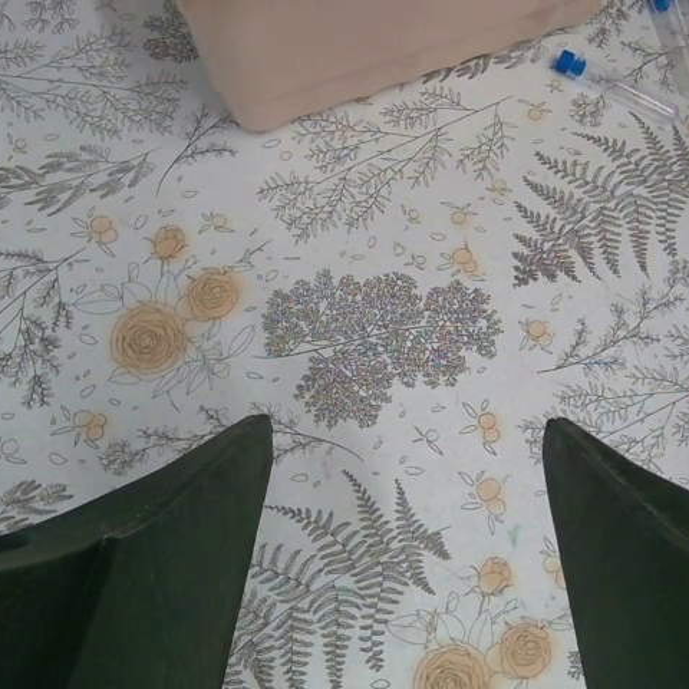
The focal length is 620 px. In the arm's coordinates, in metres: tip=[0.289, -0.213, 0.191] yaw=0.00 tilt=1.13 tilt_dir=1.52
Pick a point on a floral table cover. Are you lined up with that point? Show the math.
Floral table cover: at (425, 272)
Spot straight below the gripper: (372, 474)
Offset right in the image ≈ 0.028 m
Offset up in the image ≈ 0.114 m
Image right, in the arm's axes = (cos(yaw), sin(yaw)) = (cos(0.00), sin(0.00)) = (1.000, 0.000)
Image up, in the arm's axes = (-sin(yaw), cos(yaw)) = (0.000, 1.000)
Move = offset right × image right + offset up × image up = 0.028 × (1.000, 0.000) + 0.114 × (0.000, 1.000) = (0.028, 0.114) m
Goal = tip + move = (0.289, -0.213) + (0.028, 0.114) = (0.317, -0.099) m
Distance to move = √(0.028² + 0.114²) = 0.117 m
Lined up (within 0.02 m)? 0.117 ≥ 0.02, so no
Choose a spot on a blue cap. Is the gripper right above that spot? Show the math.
Blue cap: at (569, 65)
Spot straight below the gripper: (372, 474)
Offset right in the image ≈ 0.118 m
Offset up in the image ≈ 0.253 m
Image right, in the arm's axes = (cos(yaw), sin(yaw)) = (cos(0.00), sin(0.00)) = (1.000, 0.000)
Image up, in the arm's axes = (-sin(yaw), cos(yaw)) = (0.000, 1.000)
Move = offset right × image right + offset up × image up = 0.118 × (1.000, 0.000) + 0.253 × (0.000, 1.000) = (0.118, 0.253) m
Goal = tip + move = (0.289, -0.213) + (0.118, 0.253) = (0.407, 0.040) m
Distance to move = √(0.118² + 0.253²) = 0.279 m
Lined up (within 0.02 m)? 0.279 ≥ 0.02, so no
